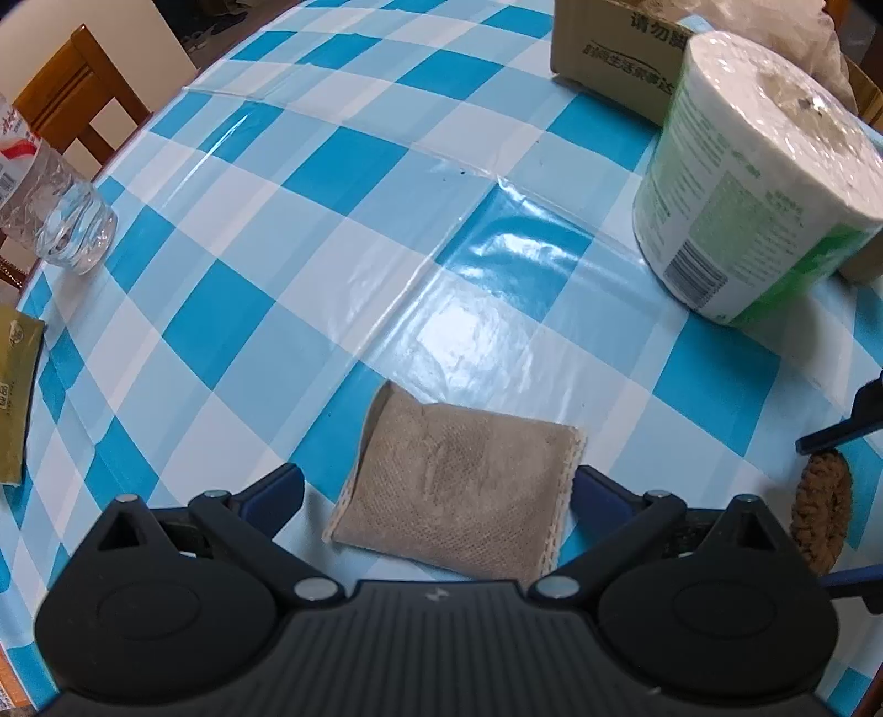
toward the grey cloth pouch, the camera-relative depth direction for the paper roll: farther
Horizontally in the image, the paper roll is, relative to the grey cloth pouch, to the right.
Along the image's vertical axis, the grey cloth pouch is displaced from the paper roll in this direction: down.
